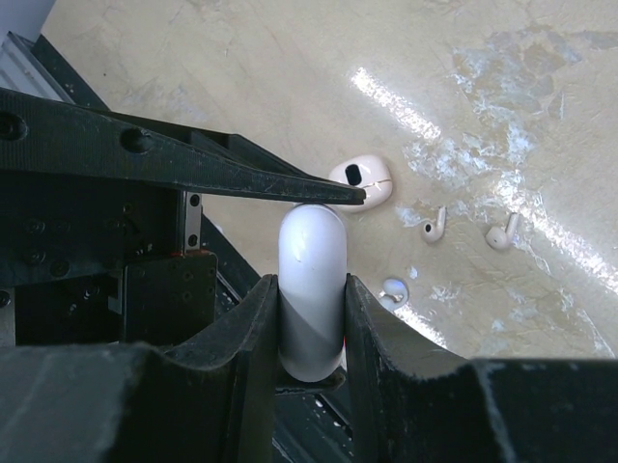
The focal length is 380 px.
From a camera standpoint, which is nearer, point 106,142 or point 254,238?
point 106,142

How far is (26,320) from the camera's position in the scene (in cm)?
14.2

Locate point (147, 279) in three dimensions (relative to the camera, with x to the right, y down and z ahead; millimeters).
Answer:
(-73, 18, 163)

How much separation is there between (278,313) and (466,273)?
227 millimetres

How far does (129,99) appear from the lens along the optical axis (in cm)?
45.0

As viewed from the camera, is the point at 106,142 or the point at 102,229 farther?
the point at 102,229

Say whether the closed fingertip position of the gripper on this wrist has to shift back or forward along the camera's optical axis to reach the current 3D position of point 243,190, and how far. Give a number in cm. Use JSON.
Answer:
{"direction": "back", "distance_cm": 1.8}

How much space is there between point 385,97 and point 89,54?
0.40 meters

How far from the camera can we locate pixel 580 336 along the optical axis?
0.28 m

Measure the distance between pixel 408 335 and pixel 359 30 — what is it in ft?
1.09

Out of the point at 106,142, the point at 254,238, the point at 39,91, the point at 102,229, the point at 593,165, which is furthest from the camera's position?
the point at 39,91

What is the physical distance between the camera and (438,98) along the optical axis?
317mm

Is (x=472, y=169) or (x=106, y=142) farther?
(x=472, y=169)

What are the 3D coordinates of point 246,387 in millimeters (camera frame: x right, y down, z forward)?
(-12, 27, 67)

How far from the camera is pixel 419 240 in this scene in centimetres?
32.2

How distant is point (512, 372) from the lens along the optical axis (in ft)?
0.11

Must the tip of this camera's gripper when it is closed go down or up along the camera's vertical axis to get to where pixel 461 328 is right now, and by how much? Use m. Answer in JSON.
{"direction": "down", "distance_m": 0.056}

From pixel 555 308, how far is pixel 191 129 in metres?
0.28

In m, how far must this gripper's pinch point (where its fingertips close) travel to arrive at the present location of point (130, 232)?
0.09

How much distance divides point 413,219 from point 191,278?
20.4 centimetres

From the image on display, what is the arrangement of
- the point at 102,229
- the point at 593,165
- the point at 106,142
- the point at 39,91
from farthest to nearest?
1. the point at 39,91
2. the point at 593,165
3. the point at 102,229
4. the point at 106,142

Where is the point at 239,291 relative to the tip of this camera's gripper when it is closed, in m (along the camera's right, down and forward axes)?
(-0.077, 0.038, 0.241)

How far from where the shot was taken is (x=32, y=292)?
0.14 metres

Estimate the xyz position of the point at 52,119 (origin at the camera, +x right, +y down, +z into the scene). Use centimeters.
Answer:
(-7.7, -3.5, 11.0)

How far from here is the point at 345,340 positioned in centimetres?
13.0

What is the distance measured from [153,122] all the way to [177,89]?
31.3cm

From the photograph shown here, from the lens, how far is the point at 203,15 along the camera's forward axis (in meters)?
0.41
